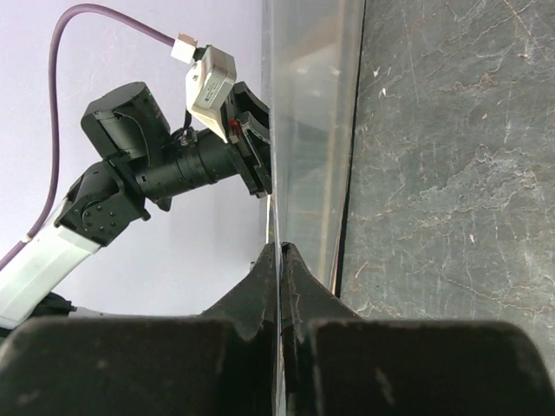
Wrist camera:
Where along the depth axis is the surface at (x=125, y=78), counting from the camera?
81.1 centimetres

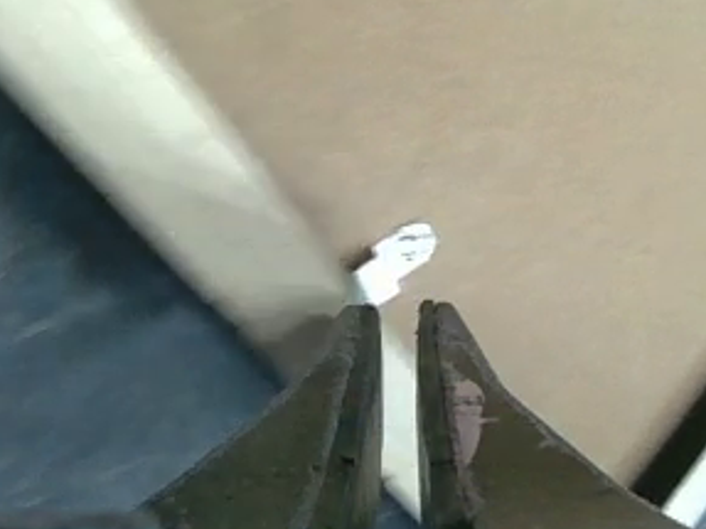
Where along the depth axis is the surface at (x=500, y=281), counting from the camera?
18.3 centimetres

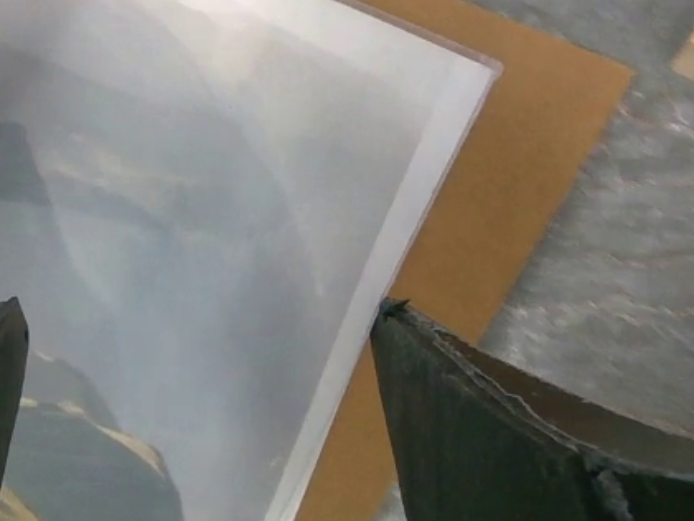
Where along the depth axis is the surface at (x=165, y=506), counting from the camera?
25.9 centimetres

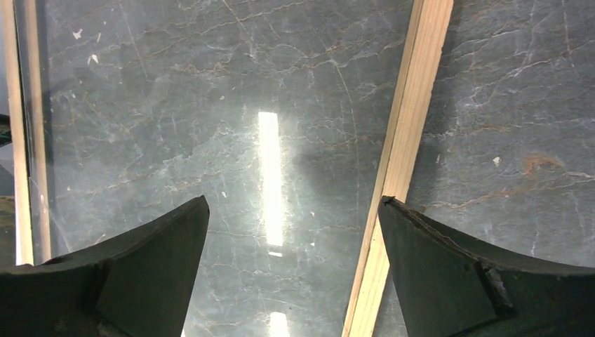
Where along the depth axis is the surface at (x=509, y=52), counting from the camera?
17.1 centimetres

